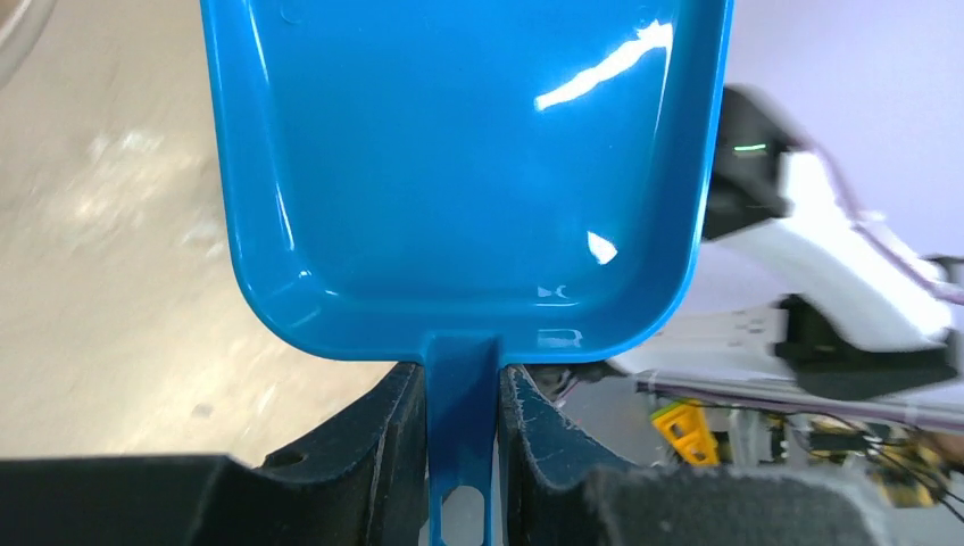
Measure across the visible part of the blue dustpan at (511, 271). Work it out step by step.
Real span ≈ 11.3 cm
Endpoints: (235, 271), (691, 271)
Apparent span = 691 - 235 = 456 px
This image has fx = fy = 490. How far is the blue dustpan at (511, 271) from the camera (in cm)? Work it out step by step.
Depth = focal length * real span / apparent span = 490 * 11.3 / 456 = 12.1 cm
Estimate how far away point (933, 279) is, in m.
0.332
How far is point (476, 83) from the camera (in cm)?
12.7
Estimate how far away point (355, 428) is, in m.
0.085
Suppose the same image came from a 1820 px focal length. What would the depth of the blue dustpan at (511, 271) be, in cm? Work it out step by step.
Depth = focal length * real span / apparent span = 1820 * 11.3 / 456 = 45.1 cm
